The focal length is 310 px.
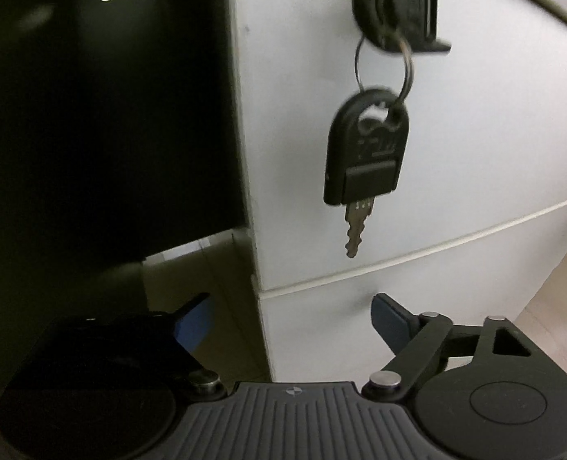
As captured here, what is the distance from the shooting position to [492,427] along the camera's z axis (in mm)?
39

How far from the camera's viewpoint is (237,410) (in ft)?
0.178

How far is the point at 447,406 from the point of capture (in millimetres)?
48

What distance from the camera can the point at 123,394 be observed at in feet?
0.174

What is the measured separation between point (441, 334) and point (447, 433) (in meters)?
0.044

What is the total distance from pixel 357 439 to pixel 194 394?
0.036 metres

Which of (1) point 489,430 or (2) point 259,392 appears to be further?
(2) point 259,392

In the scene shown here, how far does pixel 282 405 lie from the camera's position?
5.6cm

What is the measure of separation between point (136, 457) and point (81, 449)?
0.037 feet

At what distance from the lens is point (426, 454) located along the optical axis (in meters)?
0.039

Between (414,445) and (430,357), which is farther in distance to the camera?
(430,357)

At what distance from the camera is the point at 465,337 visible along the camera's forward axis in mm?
80

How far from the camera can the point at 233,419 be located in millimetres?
51

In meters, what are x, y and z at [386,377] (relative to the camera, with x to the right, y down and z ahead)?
(0.023, 0.034, 0.061)

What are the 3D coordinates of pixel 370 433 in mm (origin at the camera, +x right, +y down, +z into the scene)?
(16, 38, 46)
